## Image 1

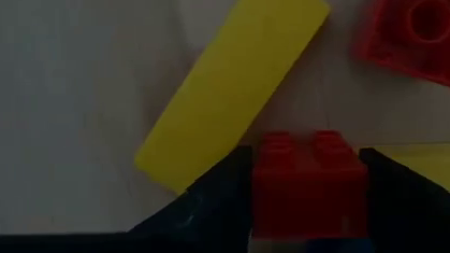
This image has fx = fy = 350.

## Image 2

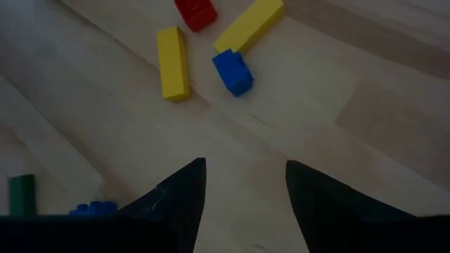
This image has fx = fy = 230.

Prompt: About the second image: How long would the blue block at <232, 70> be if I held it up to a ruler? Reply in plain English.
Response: It measures roughly 4.1 cm.

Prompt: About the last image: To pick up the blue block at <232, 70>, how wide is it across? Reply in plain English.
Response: Looks like 2.3 cm.

